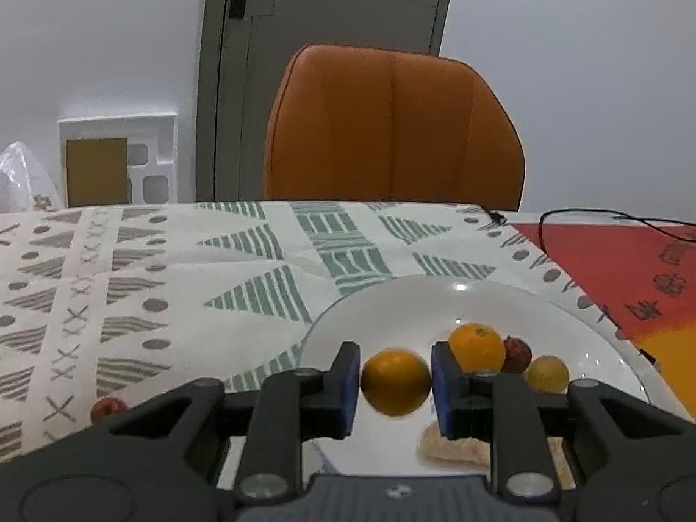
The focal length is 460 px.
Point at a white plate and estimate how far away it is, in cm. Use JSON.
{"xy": [413, 312], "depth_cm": 30.7}
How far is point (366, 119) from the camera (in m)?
0.73
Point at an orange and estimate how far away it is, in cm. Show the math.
Pixel: (396, 381)
Endpoints: (367, 399), (425, 364)
Apparent size = sqrt((425 - 367)^2 + (399 - 364)^2) = 68 px
Real size ≈ 2.0 cm
Depth = focal length * real size / apparent size = 460 * 2.0 / 68 = 13.5 cm
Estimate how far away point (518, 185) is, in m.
0.82
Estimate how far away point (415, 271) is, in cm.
39.5
